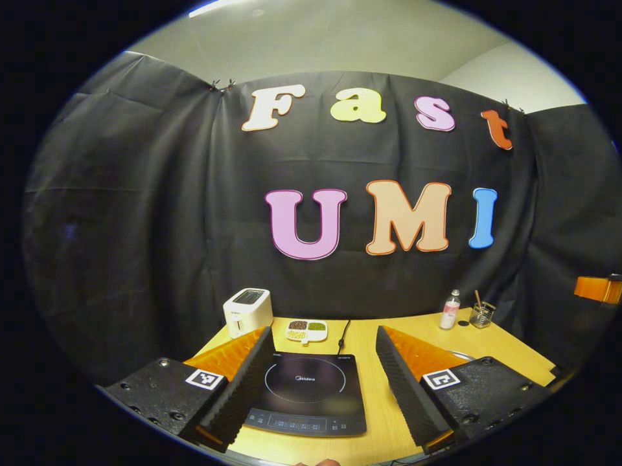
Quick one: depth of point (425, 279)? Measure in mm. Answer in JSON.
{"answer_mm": 708}
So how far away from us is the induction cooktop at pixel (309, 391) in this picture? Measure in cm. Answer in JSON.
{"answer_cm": 32}
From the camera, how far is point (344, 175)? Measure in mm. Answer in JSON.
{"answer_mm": 706}
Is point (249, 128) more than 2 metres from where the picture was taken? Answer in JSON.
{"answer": false}
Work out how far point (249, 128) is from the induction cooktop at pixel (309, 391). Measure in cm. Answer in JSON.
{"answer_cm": 102}
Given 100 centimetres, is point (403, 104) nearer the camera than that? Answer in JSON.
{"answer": true}
